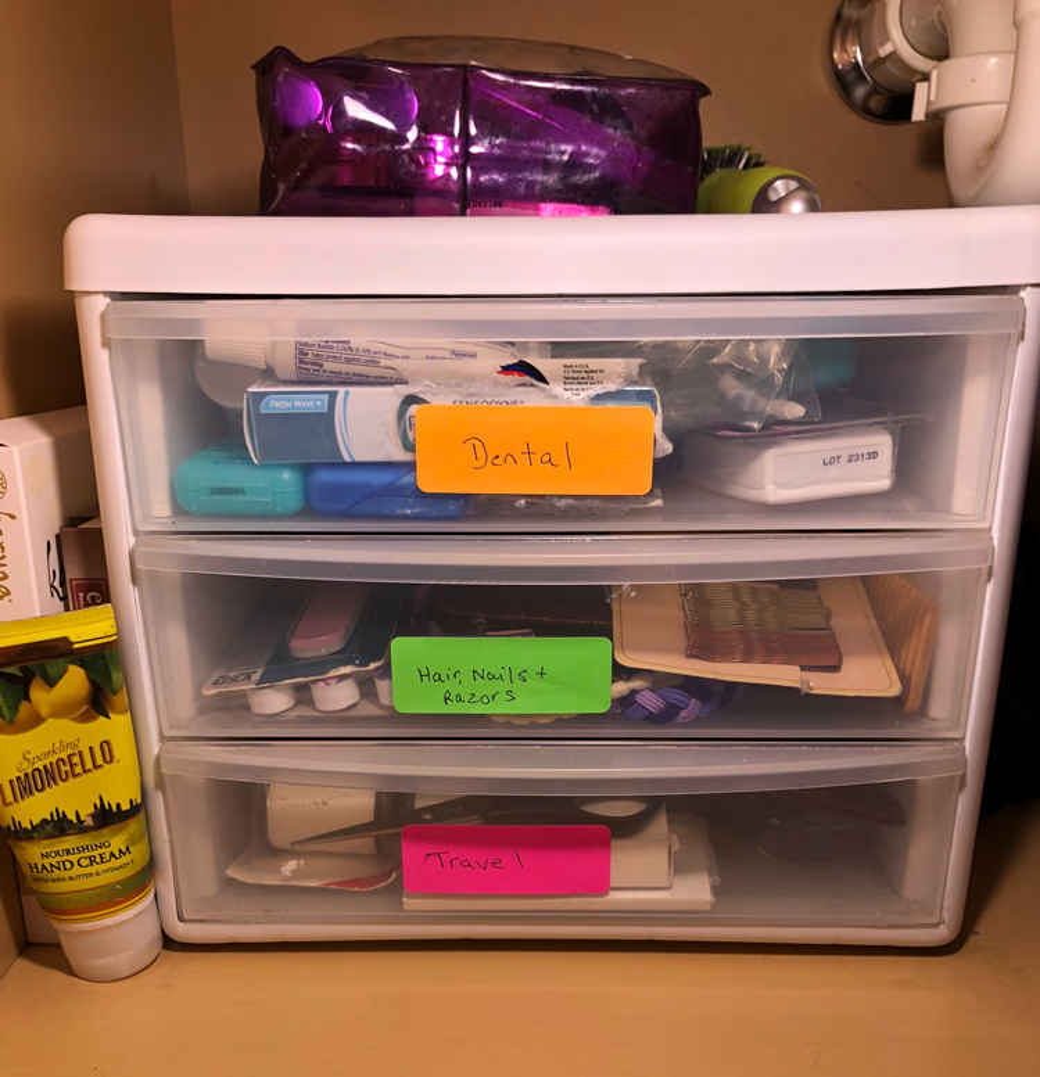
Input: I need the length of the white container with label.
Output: Probably 9.2cm.
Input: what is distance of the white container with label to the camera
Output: Around 57.9cm.
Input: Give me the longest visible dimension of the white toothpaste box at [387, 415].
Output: Looks like 17.4cm.
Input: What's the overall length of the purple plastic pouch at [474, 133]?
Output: Roughly 20.3cm at its longest.
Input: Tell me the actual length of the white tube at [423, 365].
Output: About 18.5cm, I think.
